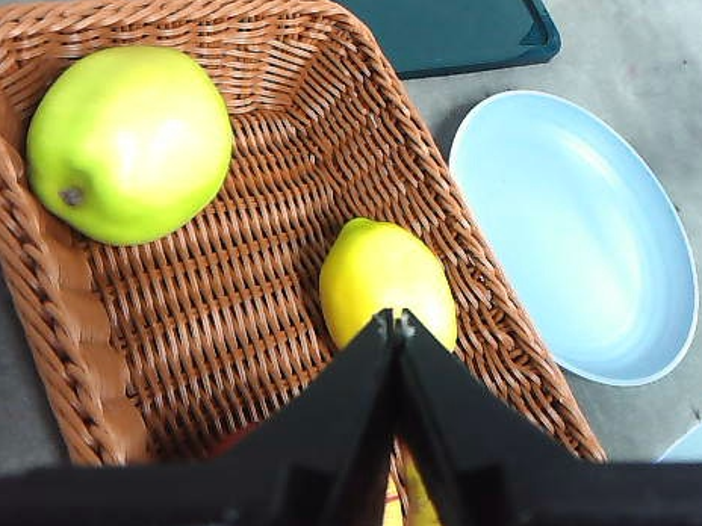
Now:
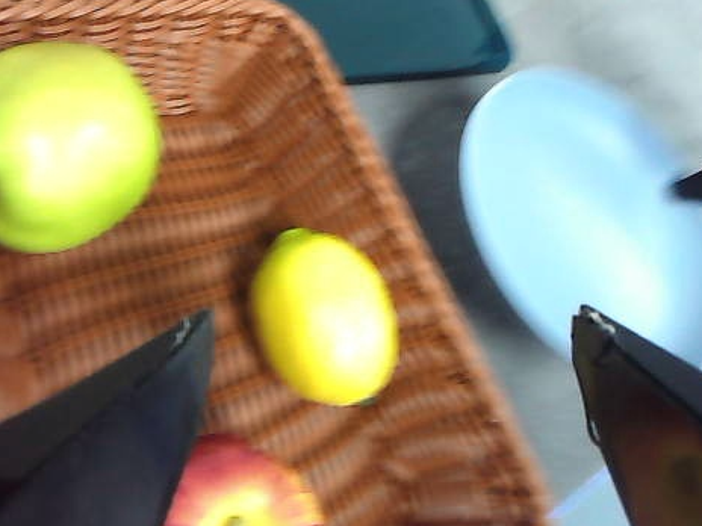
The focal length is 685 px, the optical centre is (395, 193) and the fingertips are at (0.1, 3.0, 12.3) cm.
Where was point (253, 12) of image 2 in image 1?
[311, 12]
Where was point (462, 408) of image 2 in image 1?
[528, 389]
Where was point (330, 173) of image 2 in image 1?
[390, 163]
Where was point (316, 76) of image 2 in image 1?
[375, 70]
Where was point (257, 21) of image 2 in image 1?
[316, 20]
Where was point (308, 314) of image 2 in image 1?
[378, 299]
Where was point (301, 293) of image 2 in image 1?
[371, 280]
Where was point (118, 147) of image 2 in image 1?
[196, 144]
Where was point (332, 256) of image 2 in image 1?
[397, 243]
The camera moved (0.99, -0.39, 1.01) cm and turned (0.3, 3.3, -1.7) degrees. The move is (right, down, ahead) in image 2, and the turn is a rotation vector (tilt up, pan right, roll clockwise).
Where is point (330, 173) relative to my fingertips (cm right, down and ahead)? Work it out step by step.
In image 1: (390, 163)
Lens distortion: small
Corrected for the turn = (390, 163) rotated by (-0.3, -3.3, 1.7) degrees = (351, 166)
Parallax in x = 351 - 330 = 21 px
Pixels from centre = 351 - 395 = -44 px
Depth = (focal length × move right - pixels from centre × move ahead) / parallax = (685 × 0.99 - (-44) × 1.01) / 21 = (678.15 - (-44.44)) / 21 = 722.59 / 21 = 34.4 cm
Right of the camera = (x - centre x) × depth / focal length = (330 - 395) × 34.4 / 685 = -3.3 cm
Down from the camera = (y - centre y) × depth / focal length = (173 - 193) × 34.4 / 685 = -1.0 cm
From the fingertips = (right, down, depth) - fingertips = (-3.3, -1.0, 34.4) - (0.1, 3.0, 12.3) = (-3.4, -4.0, 22.1) cm
Between the fingers? no
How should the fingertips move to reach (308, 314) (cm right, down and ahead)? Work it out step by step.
In image 1: (378, 299)
Lens distortion: small
Corrected for the turn = (378, 299) rotated by (-0.3, -3.3, 1.7) degrees = (335, 302)
Parallax in x = 335 - 308 = 27 px
Pixels from centre = 335 - 395 = -60 px
Depth = (focal length × move right - pixels from centre × move ahead) / parallax = (685 × 0.99 - (-60) × 1.01) / 27 = (678.15 - (-60.6)) / 27 = 738.75 / 27 = 27.4 cm
Right of the camera = (x - centre x) × depth / focal length = (308 - 395) × 27.4 / 685 = -3.5 cm
Down from the camera = (y - centre y) × depth / focal length = (314 - 193) × 27.4 / 685 = 4.8 cm
From the fingertips = (right, down, depth) - fingertips = (-3.5, 4.8, 27.4) - (0.1, 3.0, 12.3) = (-3.6, 1.8, 15.1) cm
Between the fingers? no
